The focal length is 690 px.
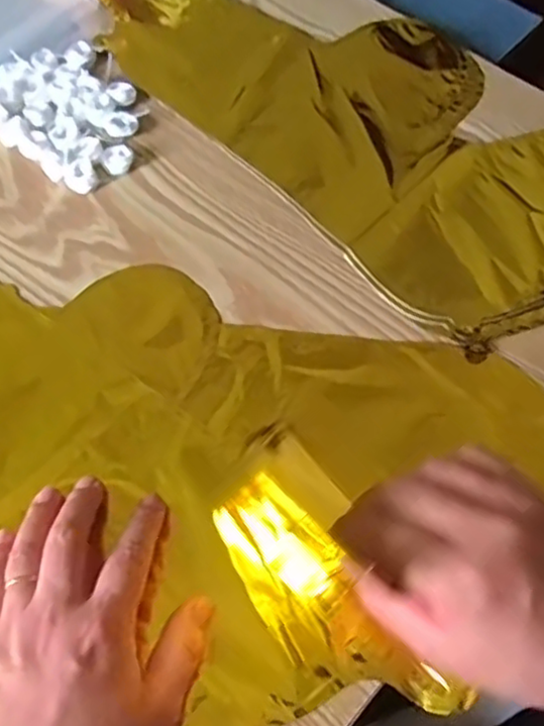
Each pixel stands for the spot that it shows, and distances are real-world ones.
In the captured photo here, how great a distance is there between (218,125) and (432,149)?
0.490ft

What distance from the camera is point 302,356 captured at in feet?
1.347

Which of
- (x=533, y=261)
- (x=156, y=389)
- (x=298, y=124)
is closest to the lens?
(x=156, y=389)

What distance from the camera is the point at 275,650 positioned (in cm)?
34.2

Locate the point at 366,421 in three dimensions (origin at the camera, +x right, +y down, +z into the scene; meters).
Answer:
(0.053, 0.034, 0.391)

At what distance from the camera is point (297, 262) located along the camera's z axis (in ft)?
1.469

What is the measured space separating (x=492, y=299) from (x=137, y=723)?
1.016ft

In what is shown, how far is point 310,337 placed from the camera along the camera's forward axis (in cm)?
41.6

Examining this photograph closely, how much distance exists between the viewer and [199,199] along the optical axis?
472 millimetres

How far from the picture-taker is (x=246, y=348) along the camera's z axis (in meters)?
0.413

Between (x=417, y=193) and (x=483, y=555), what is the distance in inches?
10.84

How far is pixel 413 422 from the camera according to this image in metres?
0.389

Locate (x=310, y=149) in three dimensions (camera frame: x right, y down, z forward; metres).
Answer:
(0.025, -0.143, 0.488)

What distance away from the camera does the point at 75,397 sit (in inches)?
15.30

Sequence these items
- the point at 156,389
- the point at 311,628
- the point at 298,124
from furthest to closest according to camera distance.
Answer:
the point at 298,124 > the point at 156,389 > the point at 311,628

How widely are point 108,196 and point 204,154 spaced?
7.4 centimetres

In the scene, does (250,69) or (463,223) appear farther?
(250,69)

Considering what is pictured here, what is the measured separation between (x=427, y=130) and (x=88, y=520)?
1.153 ft

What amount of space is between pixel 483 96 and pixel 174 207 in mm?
241

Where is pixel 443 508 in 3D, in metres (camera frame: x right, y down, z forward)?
(0.069, 0.060, 0.281)

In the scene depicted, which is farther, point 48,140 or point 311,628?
point 48,140

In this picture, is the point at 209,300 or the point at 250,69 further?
the point at 250,69

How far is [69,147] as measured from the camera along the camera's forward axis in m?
0.480
